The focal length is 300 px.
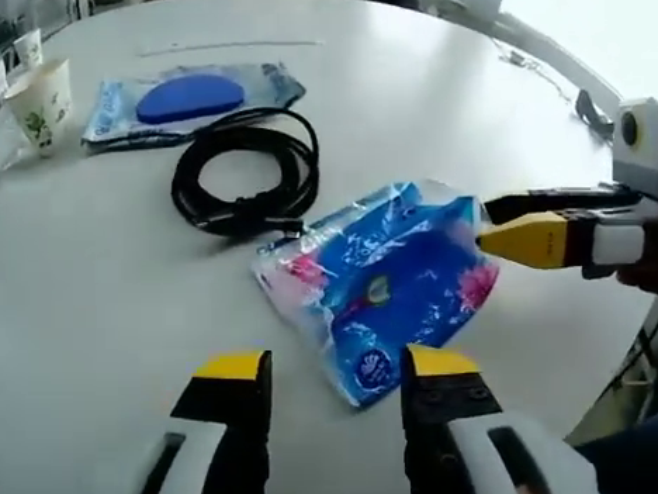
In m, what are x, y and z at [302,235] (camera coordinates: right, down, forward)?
(-0.016, -0.007, 0.185)

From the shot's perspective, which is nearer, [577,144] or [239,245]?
[239,245]

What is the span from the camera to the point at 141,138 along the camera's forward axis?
0.21 metres

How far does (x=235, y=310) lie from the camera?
0.514 ft

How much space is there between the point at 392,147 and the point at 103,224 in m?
0.26

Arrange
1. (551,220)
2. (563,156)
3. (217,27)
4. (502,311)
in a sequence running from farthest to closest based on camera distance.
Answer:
(217,27), (563,156), (502,311), (551,220)

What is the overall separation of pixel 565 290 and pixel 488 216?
0.12m

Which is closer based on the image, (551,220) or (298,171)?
(551,220)

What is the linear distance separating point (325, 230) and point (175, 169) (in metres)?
0.13

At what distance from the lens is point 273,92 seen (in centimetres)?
26.5

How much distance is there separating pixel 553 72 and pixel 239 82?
1.56 meters

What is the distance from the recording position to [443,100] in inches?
14.05

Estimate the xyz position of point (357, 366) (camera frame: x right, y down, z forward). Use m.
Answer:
(0.014, 0.060, 0.140)

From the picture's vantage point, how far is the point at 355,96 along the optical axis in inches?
12.18

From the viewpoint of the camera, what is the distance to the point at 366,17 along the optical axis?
587 millimetres

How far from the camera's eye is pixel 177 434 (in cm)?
6.0

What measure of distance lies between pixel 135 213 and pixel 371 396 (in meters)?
0.19

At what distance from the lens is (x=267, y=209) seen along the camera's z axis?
0.18 m

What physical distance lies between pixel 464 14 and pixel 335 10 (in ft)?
6.90

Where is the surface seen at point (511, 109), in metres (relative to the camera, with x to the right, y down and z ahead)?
(0.325, -0.237, 0.414)

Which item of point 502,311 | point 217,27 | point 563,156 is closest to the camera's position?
point 502,311

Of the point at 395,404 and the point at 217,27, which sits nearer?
the point at 395,404

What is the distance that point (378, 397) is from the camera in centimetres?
14.1
